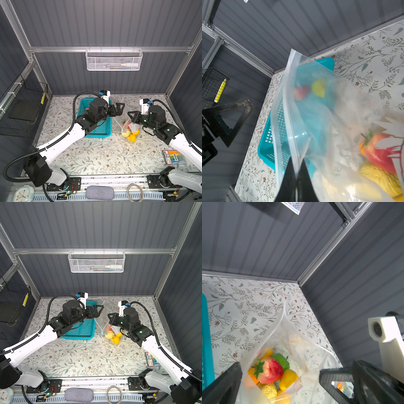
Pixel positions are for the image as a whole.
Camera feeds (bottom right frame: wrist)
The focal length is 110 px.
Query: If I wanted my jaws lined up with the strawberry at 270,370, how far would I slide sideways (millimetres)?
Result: Left 66 millimetres
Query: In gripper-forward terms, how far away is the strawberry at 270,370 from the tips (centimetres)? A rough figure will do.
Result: 13 centimetres
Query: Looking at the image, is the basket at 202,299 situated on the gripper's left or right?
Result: Left
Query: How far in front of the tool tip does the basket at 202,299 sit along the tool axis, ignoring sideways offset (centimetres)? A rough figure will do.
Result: 19 centimetres
